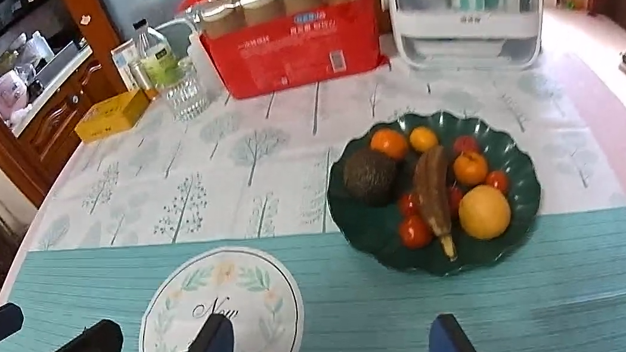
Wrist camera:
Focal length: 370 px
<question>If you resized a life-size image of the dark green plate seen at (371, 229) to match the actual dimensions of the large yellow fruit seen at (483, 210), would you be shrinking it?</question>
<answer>yes</answer>
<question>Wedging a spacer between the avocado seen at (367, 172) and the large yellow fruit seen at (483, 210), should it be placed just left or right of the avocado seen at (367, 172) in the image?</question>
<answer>right</answer>
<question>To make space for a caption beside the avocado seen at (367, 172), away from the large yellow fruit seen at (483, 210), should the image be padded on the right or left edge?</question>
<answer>left</answer>
